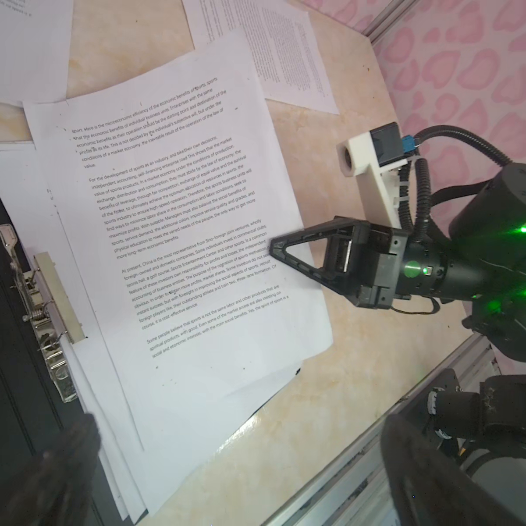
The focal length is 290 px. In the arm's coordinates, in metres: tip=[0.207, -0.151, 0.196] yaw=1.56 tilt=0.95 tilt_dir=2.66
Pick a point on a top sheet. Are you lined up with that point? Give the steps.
Top sheet: at (158, 152)
Spot straight below the gripper: (112, 398)
Error right in the picture ≈ 0.009 m
Error up in the picture ≈ 0.207 m
Picture right, in the arm's axes = (cos(yaw), sin(yaw)) = (cos(1.56), sin(1.56)) = (0.011, 1.000)
Picture up, in the arm's axes = (-sin(yaw), cos(yaw)) = (-1.000, 0.011)
Move = error right × picture right + error up × picture up = 0.009 × (0.011, 1.000) + 0.207 × (-1.000, 0.011) = (-0.207, 0.011) m
Target = tip + move = (0.207, -0.151) + (-0.207, 0.011) = (0.000, -0.140) m
Distance to move = √((-0.207)² + 0.011²) = 0.207 m
Lined up (within 0.02 m)? 0.207 ≥ 0.02, so no
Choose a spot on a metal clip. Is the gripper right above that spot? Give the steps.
Metal clip: at (51, 316)
Spot straight below the gripper: (112, 398)
Error right in the picture ≈ -0.054 m
Error up in the picture ≈ 0.055 m
Picture right, in the arm's axes = (cos(yaw), sin(yaw)) = (cos(1.56), sin(1.56)) = (0.011, 1.000)
Picture up, in the arm's axes = (-sin(yaw), cos(yaw)) = (-1.000, 0.011)
Move = error right × picture right + error up × picture up = -0.054 × (0.011, 1.000) + 0.055 × (-1.000, 0.011) = (-0.056, -0.053) m
Target = tip + move = (0.207, -0.151) + (-0.056, -0.053) = (0.151, -0.204) m
Distance to move = √((-0.056)² + (-0.053)²) = 0.077 m
Lined up (within 0.02 m)? 0.077 ≥ 0.02, so no
